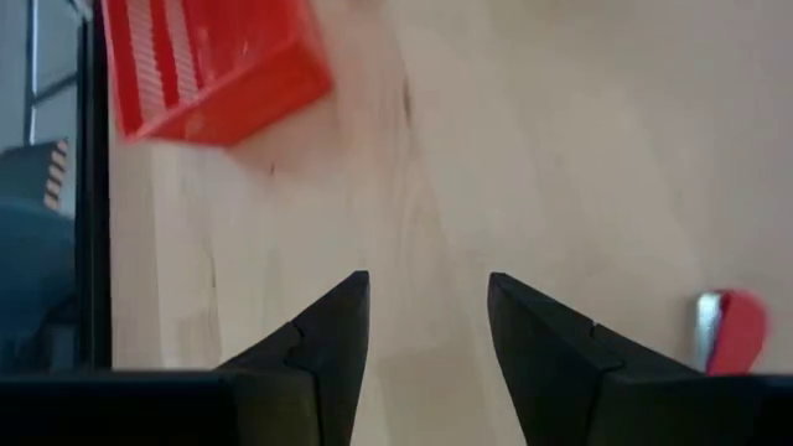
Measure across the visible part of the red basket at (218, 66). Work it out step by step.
Physical size ≈ 11.7 cm
Edge pixels: (110, 72), (327, 72)
Apparent size = 327 − 110 = 217 px
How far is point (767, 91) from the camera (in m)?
0.154
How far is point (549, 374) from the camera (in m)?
0.074
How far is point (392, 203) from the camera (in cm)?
20.3
